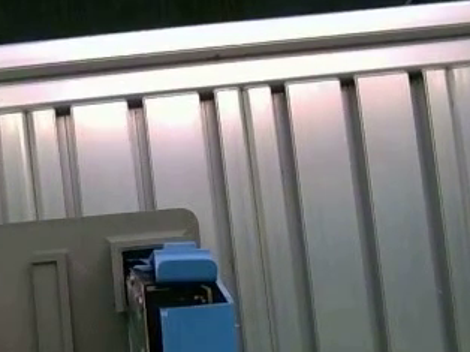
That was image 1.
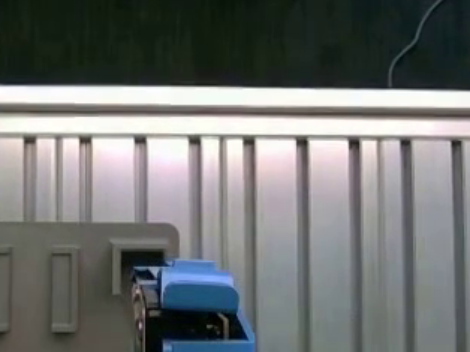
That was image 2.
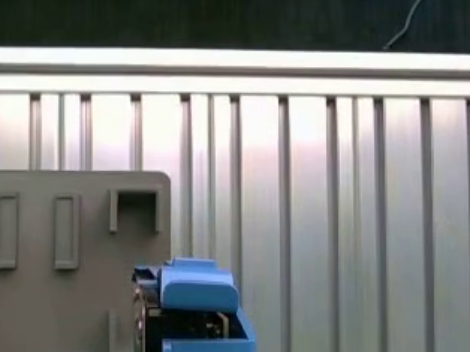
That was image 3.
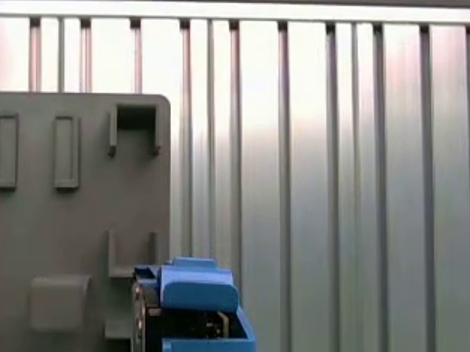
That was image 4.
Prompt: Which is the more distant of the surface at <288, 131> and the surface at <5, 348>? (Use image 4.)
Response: The surface at <288, 131>

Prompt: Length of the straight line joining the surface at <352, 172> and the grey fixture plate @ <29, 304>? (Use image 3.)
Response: 27.8 cm

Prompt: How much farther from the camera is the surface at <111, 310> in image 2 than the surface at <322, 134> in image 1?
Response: 5.8 cm

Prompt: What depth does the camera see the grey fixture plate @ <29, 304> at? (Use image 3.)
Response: 42.6 cm

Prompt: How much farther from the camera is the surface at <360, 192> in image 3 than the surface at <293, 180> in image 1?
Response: 16.1 cm

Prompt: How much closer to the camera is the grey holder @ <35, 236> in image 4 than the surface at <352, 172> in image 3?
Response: 7.1 cm

